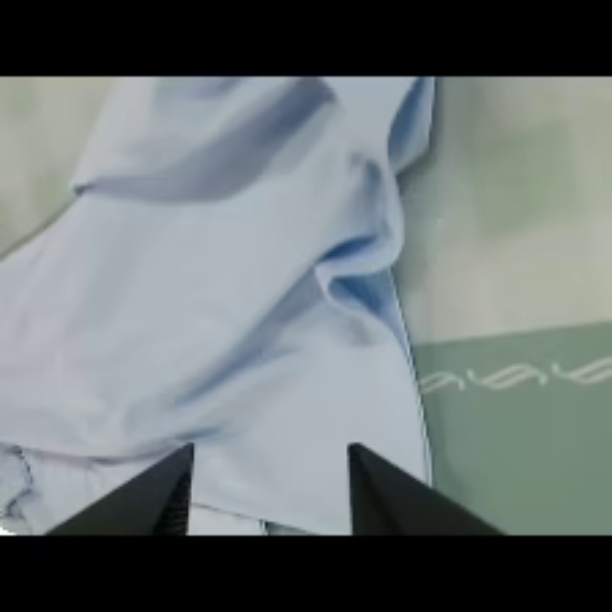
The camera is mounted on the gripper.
Measured from the camera, the point at x=564, y=154 is 9 inches away.
The camera is separated from the point at x=348, y=285 by 12 inches.
The range from the camera to the point at x=203, y=408 is 16 inches.
Comparing the point at x=91, y=140 with the point at x=392, y=178, the nearer to the camera is the point at x=392, y=178.
Of the point at x=47, y=110 and the point at x=392, y=408, the one with the larger depth is the point at x=47, y=110.
